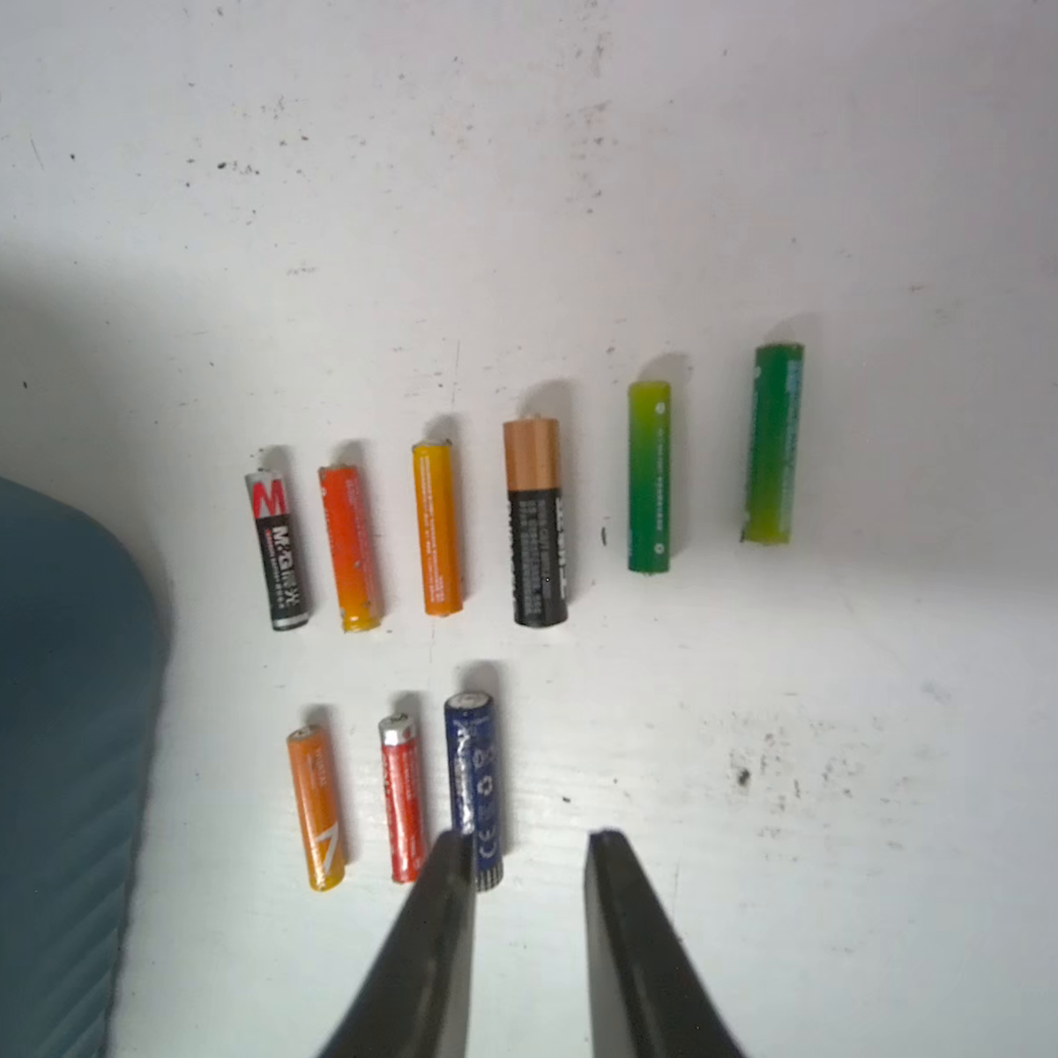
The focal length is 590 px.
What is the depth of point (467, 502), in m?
0.160
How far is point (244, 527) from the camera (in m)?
0.175
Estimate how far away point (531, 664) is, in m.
0.161
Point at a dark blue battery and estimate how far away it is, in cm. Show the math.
Pixel: (469, 711)
Opposite edges: (467, 691), (483, 890)
Apparent size = √((483 - 467)² + (890 - 691)²) = 200 px
True size ≈ 5.3 cm
Depth = focal length × true size / apparent size = 590 × 5.3 / 200 = 15.6 cm
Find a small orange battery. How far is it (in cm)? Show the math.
Pixel: (310, 747)
Opposite edges: (305, 726), (330, 888)
Apparent size = √((330 - 305)² + (888 - 726)²) = 164 px
True size ≈ 4.5 cm
Depth = focal length × true size / apparent size = 590 × 4.5 / 164 = 16.2 cm
